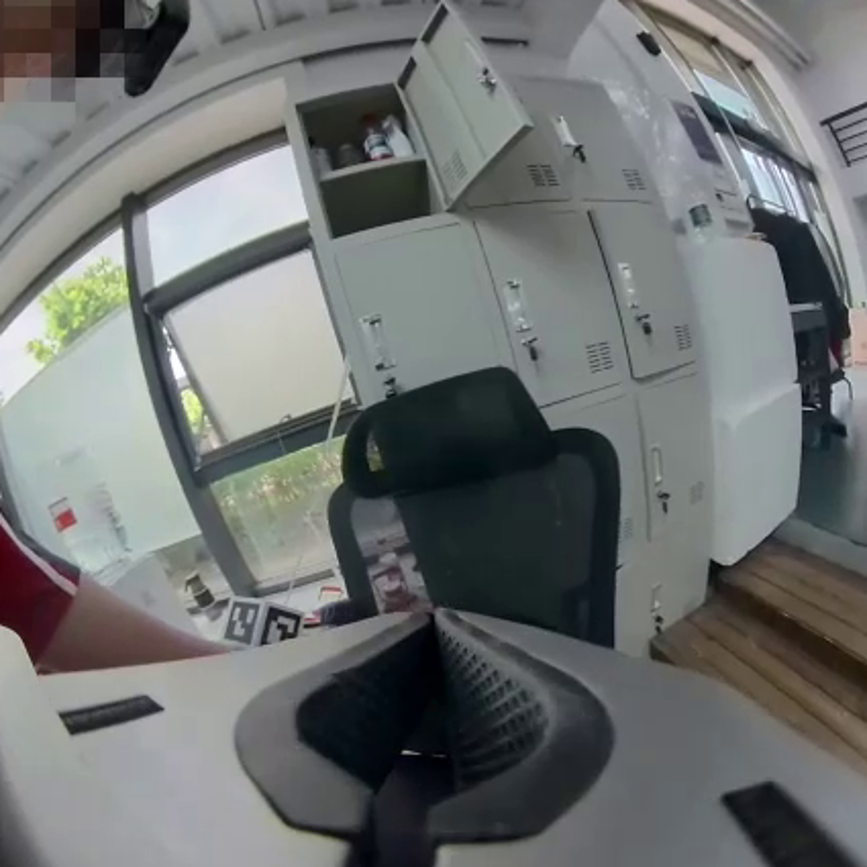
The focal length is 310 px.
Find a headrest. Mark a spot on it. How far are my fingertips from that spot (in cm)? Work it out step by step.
Where the fingertips would meet: pixel (411, 606), depth ≈ 10.7 cm
Headrest: pixel (470, 427), depth ≈ 48.6 cm
Forward = object depth - fingertip depth = 48.6 - 10.7 = 37.9 cm
Right of the fingertips ≈ 7.0 cm
Down from the fingertips ≈ -10.7 cm
Straight-line distance = sqrt(forward^2 + right^2 + down^2) = sqrt(37.9^2 + 7.0^2 + (-10.7)^2) = 40.0 cm
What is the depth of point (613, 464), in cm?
44.1
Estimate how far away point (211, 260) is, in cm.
105.7
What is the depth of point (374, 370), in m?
0.58
